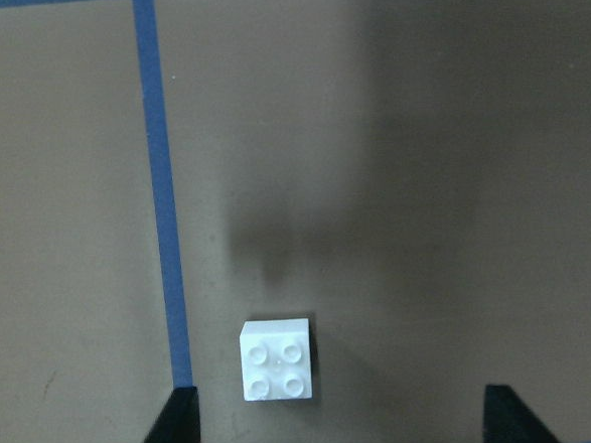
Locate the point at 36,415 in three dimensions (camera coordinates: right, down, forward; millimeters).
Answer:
(-120, 90, 219)

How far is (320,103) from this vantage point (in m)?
0.195

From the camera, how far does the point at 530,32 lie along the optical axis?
19.0 cm

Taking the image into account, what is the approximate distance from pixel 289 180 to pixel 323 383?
0.095 meters

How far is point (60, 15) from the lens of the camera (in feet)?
0.643

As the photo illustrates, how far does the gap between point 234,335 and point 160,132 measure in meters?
0.095

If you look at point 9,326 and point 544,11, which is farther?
point 9,326

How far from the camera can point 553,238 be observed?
19.8 centimetres

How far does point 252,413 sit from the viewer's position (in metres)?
0.215

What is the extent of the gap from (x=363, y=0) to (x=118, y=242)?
0.146 m

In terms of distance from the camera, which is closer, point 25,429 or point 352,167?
point 352,167

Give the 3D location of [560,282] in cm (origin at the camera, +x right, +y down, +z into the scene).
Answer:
(11.6, 2.7, 20.1)

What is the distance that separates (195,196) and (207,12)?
3.01 inches

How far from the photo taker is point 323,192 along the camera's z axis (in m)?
0.200

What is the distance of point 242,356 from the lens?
0.205 metres

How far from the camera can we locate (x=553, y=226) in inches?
7.76

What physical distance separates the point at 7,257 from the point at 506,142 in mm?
223

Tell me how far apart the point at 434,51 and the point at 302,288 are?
0.115m

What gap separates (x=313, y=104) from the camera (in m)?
0.196

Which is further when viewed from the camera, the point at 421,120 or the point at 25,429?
the point at 25,429

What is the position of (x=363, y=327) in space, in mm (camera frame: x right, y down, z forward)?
(31, 48, 210)
